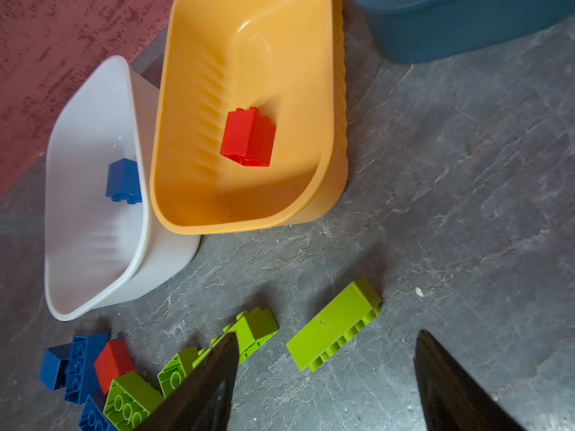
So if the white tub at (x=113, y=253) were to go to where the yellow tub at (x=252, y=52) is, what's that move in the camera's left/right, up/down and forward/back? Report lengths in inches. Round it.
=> right 7, up 8, back 1
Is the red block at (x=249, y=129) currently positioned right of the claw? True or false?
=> false
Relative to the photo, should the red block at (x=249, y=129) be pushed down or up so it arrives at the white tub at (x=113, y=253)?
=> down
